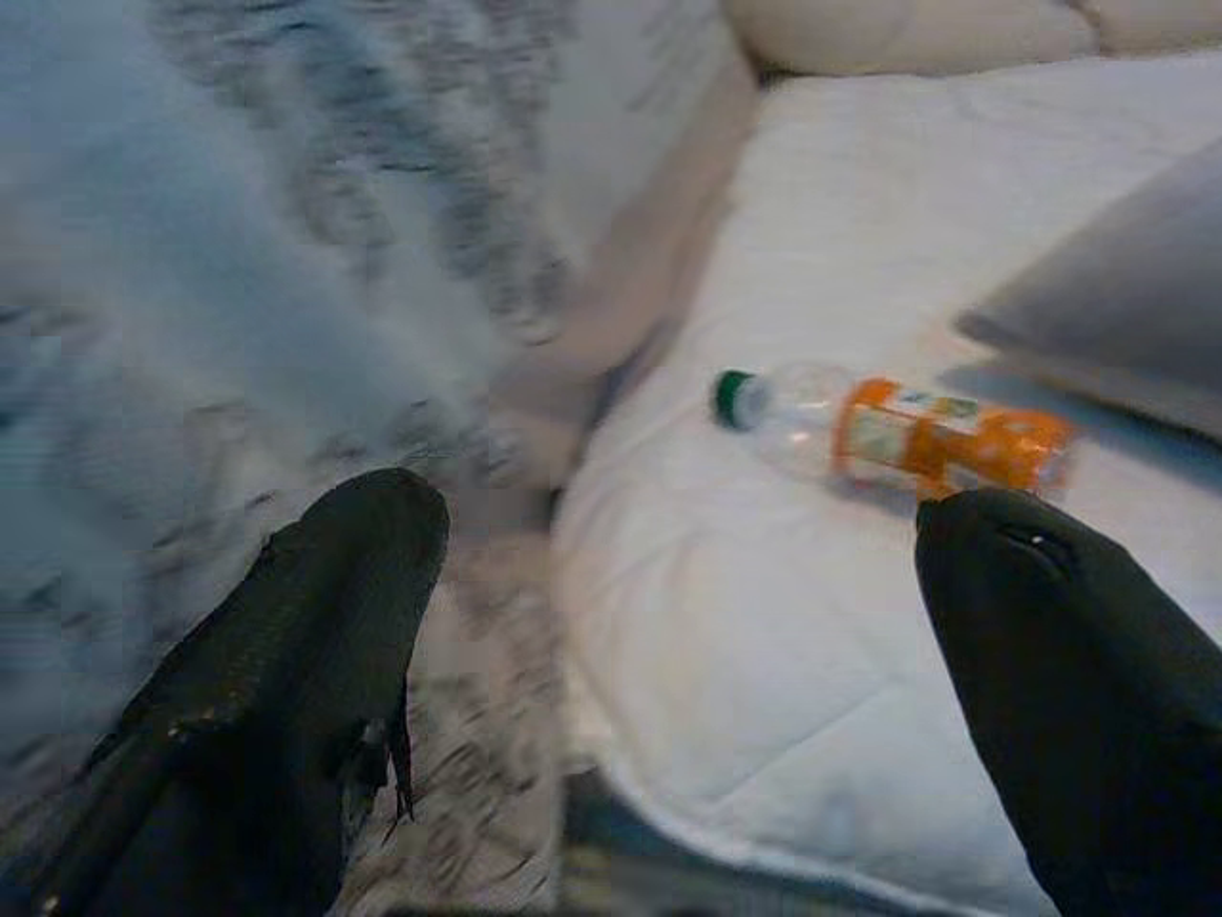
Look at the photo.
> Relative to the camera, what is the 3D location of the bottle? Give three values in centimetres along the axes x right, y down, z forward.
(10.3, -2.1, 41.3)
